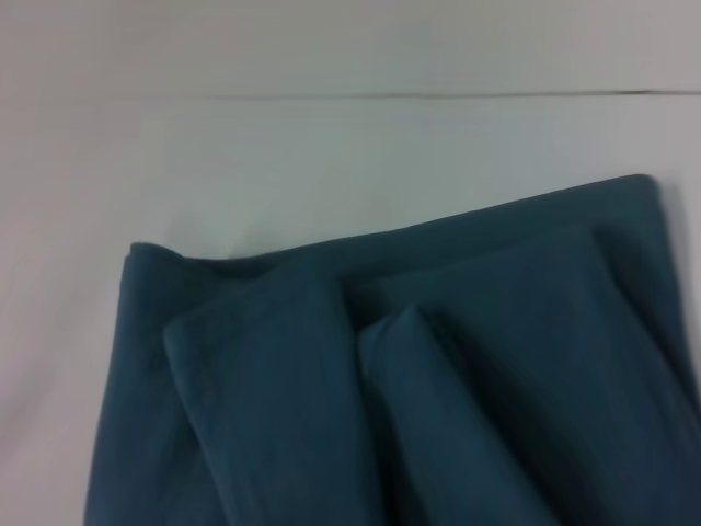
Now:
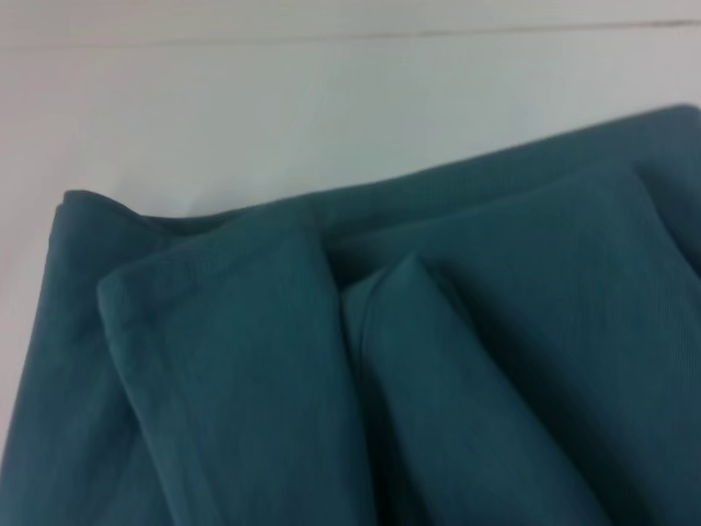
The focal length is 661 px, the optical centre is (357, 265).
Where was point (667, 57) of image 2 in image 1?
[627, 123]
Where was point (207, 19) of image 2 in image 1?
[242, 76]
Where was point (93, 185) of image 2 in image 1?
[150, 228]
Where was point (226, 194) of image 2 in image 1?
[261, 238]
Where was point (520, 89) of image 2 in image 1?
[505, 149]
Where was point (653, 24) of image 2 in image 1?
[617, 92]
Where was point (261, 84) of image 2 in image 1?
[289, 139]
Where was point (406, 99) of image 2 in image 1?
[411, 155]
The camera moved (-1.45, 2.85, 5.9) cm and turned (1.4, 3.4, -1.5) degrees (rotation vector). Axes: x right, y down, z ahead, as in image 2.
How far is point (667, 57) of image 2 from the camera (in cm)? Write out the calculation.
Match in image 1: (627, 123)
Lens distortion: small
Corrected for the turn = (627, 123) rotated by (-1.4, -3.4, 1.5) degrees = (584, 149)
Shift in y = 149 - 57 = 92 px
Pixels from centre = 149 - 265 = -116 px
Depth = (focal length * move down - pixels from centre * move ahead) / shift = (661 * 2.85 - (-116) * 5.9) / 92 = (1883.85 - (-684.4)) / 92 = 2568.25 / 92 = 27.9 cm
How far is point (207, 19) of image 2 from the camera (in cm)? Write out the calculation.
Match in image 1: (242, 76)
Lens distortion: small
Corrected for the turn = (242, 76) rotated by (-1.4, -3.4, 1.5) degrees = (207, 88)
Shift in y = 88 - 19 = 69 px
Pixels from centre = 88 - 265 = -177 px
Depth = (focal length * move down - pixels from centre * move ahead) / shift = (661 * 2.85 - (-177) * 5.9) / 69 = (1883.85 - (-1044.3)) / 69 = 2928.15 / 69 = 42.4 cm
